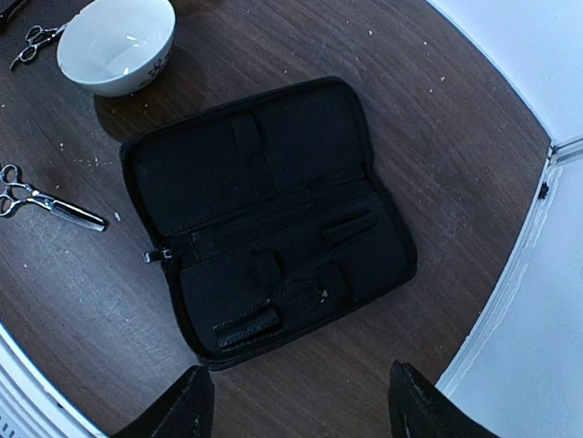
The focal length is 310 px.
Toward the plain white bowl @ column 116, row 43: must the black case @ column 278, row 232 shift left or right in the frame? Answer in JSON. -> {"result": "left"}
Would advancing the gripper 0.12 meters along its pointing direction carry the fingertips beyond the point level with the plain white bowl @ column 116, row 43? Answer in JSON. -> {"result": false}
Should the black case @ column 278, row 232 go down or up in the frame in order to reach the plain white bowl @ column 116, row 43? Answer in JSON. -> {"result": "up"}
